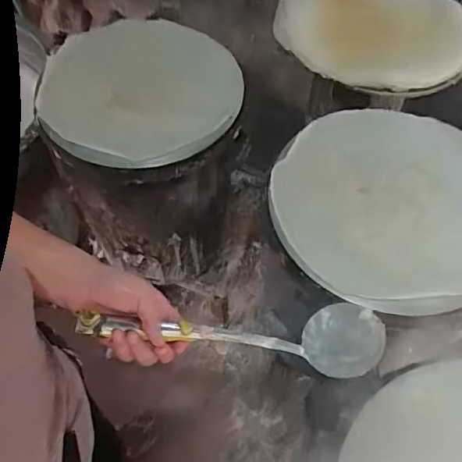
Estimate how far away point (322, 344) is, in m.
0.498
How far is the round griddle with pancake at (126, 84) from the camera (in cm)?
95.6
